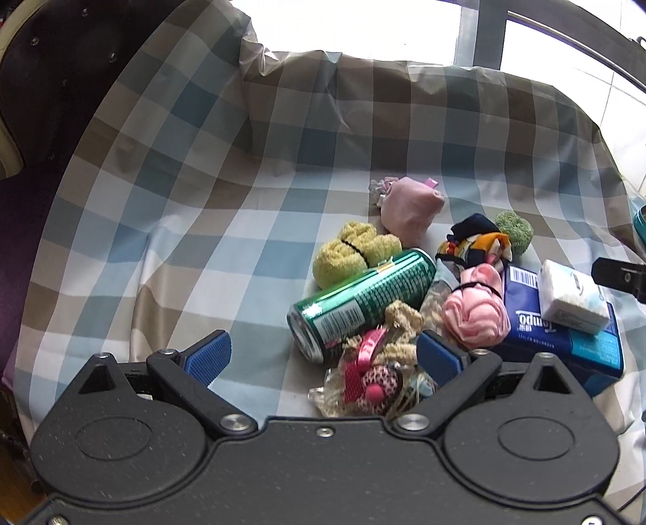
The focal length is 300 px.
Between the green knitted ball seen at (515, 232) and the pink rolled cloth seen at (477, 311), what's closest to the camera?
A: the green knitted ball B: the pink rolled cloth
B
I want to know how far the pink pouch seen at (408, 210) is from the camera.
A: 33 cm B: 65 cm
A
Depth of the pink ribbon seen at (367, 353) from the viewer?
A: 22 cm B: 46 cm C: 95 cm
A
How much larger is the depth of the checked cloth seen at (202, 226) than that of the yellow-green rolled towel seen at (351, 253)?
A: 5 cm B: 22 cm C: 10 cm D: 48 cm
C
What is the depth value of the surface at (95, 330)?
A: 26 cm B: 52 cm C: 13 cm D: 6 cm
A
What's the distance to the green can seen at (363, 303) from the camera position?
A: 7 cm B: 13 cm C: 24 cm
C
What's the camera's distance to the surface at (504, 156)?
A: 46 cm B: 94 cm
A
